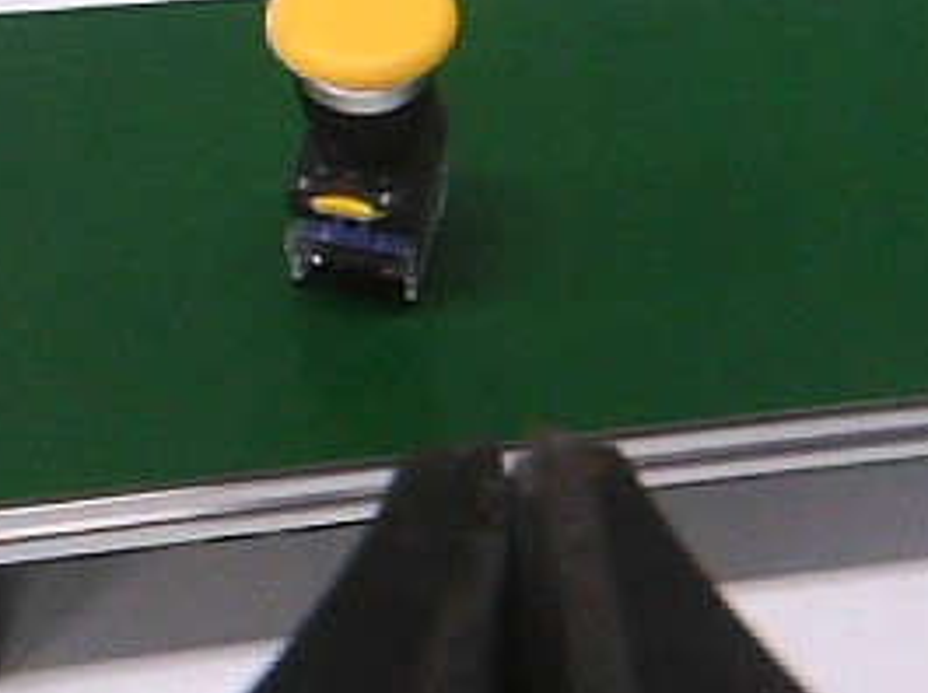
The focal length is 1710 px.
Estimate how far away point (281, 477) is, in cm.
35.3
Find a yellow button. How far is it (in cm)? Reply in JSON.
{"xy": [358, 19], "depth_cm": 33.6}
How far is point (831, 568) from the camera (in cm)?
42.1
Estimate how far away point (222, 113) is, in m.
0.420
